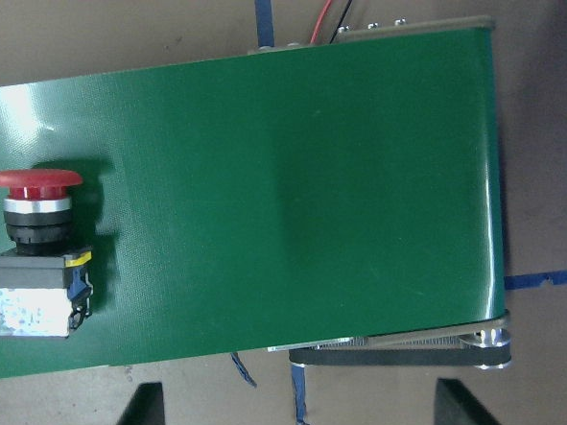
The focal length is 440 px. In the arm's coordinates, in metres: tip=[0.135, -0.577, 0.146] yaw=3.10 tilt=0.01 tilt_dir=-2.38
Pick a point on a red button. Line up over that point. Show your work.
Red button: at (28, 184)
Where the gripper would land: (285, 328)
Error right in the picture ~ -0.120 m
Error up in the picture ~ 0.078 m
Picture right, in the arm's axes = (cos(yaw), sin(yaw)) = (cos(3.10), sin(3.10)) = (-0.999, 0.042)
Picture up, in the arm's axes = (-sin(yaw), cos(yaw)) = (-0.042, -0.999)
Move = error right * picture right + error up * picture up = -0.120 * (-0.999, 0.042) + 0.078 * (-0.042, -0.999) = (0.117, -0.083) m
Goal = tip + move = (0.135, -0.577) + (0.117, -0.083) = (0.252, -0.660) m
Length of the move = sqrt(0.117**2 + (-0.083)**2) = 0.143 m
Lined up before moving (within 0.02 m)? 0.143 >= 0.02, so no
